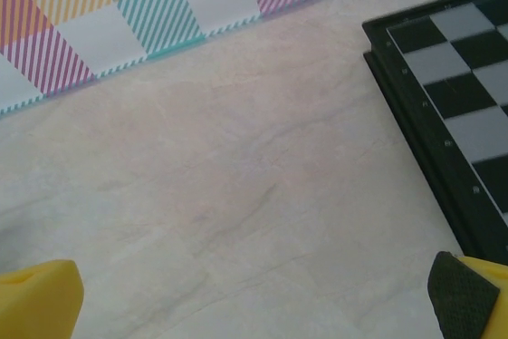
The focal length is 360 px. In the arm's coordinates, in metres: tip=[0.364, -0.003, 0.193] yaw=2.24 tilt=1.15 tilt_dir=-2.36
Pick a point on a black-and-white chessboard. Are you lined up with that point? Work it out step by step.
Black-and-white chessboard: at (483, 96)
Spot straight below the gripper: below the image
Error right in the image ≈ 0.143 m
Error up in the image ≈ 0.165 m
Image right, in the arm's axes = (cos(yaw), sin(yaw)) = (cos(2.24), sin(2.24)) = (-0.620, 0.784)
Image up, in the arm's axes = (-sin(yaw), cos(yaw)) = (-0.784, -0.620)
Move = error right · image right + error up · image up = 0.143 · (-0.620, 0.784) + 0.165 · (-0.784, -0.620) = (-0.218, 0.010) m
Goal = tip + move = (0.364, -0.003) + (-0.218, 0.010) = (0.146, 0.007) m
Distance to move = √((-0.218)² + 0.010²) = 0.218 m
Lined up (within 0.02 m)? 0.218 ≥ 0.02, so no
